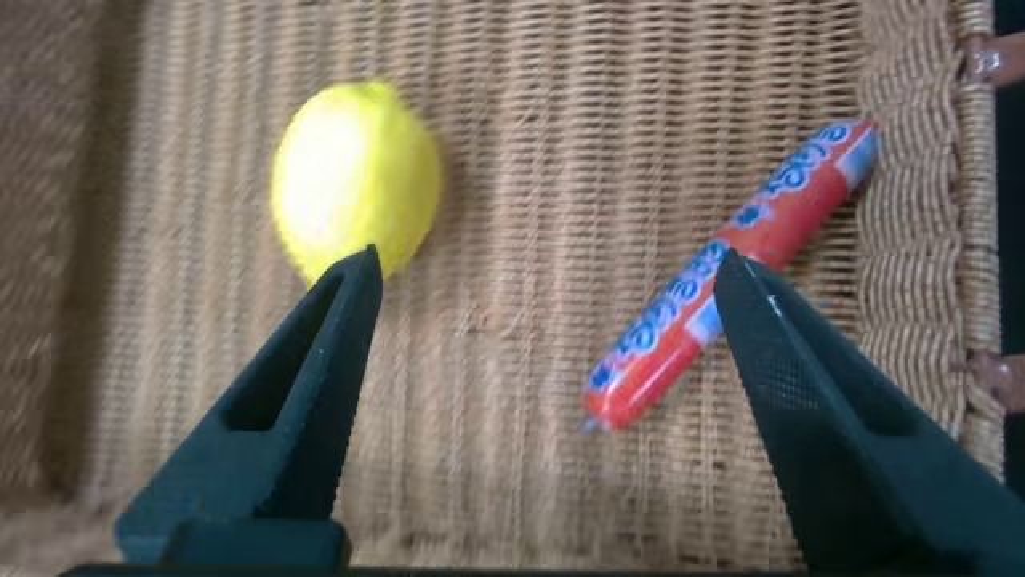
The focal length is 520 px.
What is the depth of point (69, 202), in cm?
26.1
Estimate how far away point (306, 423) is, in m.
0.082
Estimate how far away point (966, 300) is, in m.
0.179
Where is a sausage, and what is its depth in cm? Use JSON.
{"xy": [675, 322], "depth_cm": 20.6}
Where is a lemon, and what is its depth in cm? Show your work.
Location: (356, 177)
Edges: (270, 192), (441, 171)
Size in pixels = sqrt((441 - 270)^2 + (192 - 171)^2) = 172 px
Actual size: about 6.9 cm
Depth = focal length * actual size / size in pixels = 520 * 6.9 / 172 = 20.9 cm
